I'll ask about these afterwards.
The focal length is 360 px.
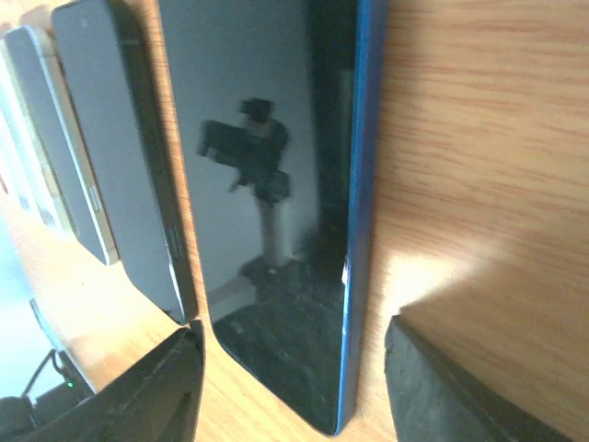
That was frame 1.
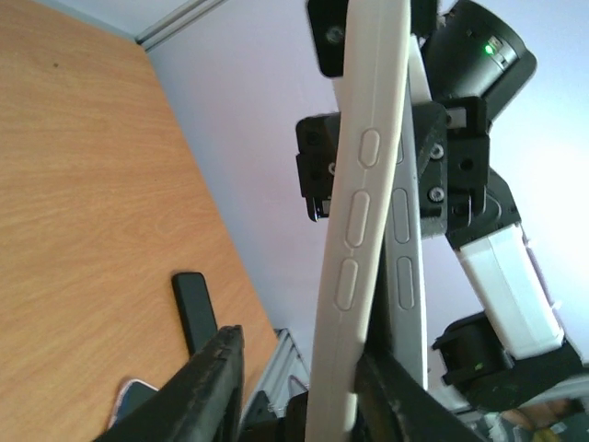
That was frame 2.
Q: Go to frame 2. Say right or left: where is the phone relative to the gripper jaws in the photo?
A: left
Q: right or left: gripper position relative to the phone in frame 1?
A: right
